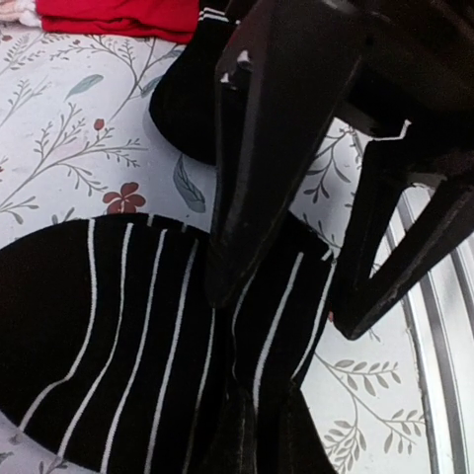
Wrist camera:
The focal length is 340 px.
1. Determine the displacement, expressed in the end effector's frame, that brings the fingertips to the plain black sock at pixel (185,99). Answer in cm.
4.0 left / 8.0 up / 10.1 forward
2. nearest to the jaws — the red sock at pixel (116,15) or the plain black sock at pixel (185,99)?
plain black sock
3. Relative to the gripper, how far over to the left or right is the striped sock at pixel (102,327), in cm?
5.2 left
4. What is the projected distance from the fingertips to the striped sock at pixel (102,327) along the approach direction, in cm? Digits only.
1.0
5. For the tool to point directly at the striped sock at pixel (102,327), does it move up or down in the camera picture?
up
